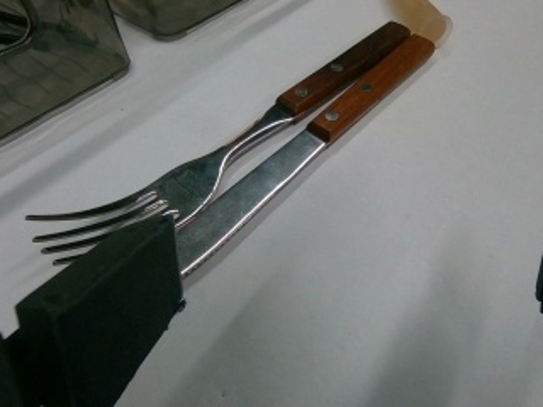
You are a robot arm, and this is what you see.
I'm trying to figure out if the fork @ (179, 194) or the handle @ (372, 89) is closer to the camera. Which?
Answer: Going with the fork.
